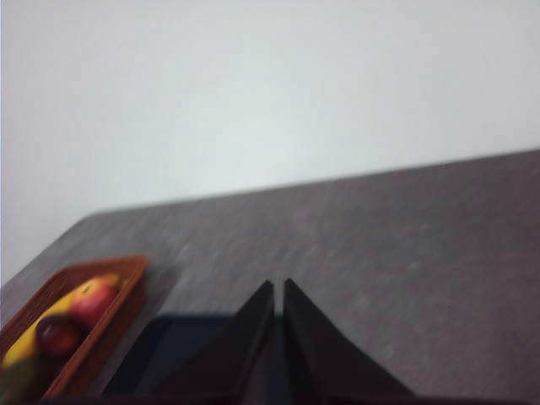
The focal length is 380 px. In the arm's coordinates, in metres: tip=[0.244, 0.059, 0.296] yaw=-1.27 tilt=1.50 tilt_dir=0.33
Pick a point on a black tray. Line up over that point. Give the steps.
Black tray: pixel (182, 346)
Where the gripper would land: below the picture
Offset right in the picture ~ -0.221 m
Offset up in the picture ~ 0.276 m
Picture right, in the arm's axes = (cos(yaw), sin(yaw)) = (cos(-1.27), sin(-1.27)) = (0.296, -0.955)
Picture up, in the arm's axes = (-sin(yaw), cos(yaw)) = (0.955, 0.296)
Move = offset right * picture right + offset up * picture up = -0.221 * (0.296, -0.955) + 0.276 * (0.955, 0.296) = (0.198, 0.293) m
Target = tip + move = (0.244, 0.059) + (0.198, 0.293) = (0.442, 0.352) m
Length of the move = sqrt(0.198**2 + 0.293**2) = 0.354 m
Lined up to begin with (within 0.02 m)? 0.354 >= 0.02, so no
